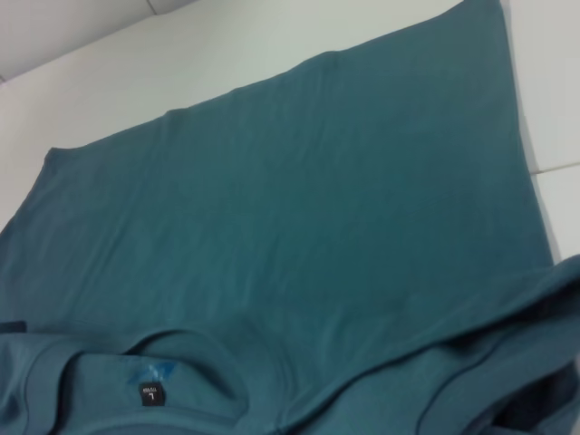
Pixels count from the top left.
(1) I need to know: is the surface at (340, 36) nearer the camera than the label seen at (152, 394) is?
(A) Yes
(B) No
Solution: (B)
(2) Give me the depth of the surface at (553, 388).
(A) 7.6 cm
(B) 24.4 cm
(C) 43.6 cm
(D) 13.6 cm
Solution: (B)
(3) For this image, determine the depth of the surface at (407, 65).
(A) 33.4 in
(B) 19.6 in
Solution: (B)
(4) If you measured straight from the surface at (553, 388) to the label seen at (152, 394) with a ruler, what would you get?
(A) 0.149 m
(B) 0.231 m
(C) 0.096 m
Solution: (B)
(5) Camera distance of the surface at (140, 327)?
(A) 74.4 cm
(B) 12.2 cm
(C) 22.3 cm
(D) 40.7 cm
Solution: (D)
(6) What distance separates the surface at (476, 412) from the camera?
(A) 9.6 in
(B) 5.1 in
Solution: (A)
